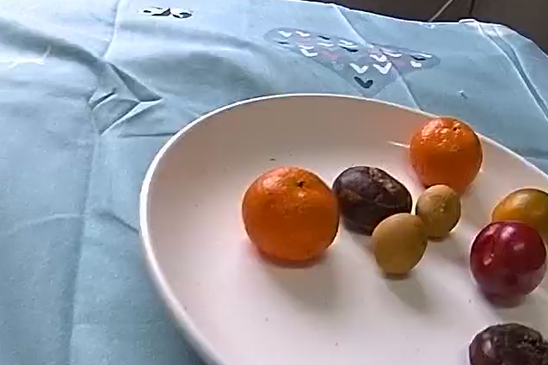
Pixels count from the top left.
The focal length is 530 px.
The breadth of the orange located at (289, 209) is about 43 mm.
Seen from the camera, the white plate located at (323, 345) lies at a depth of 209 mm.
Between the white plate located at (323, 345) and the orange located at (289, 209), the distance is 59 mm.
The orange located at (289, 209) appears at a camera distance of 225 mm.
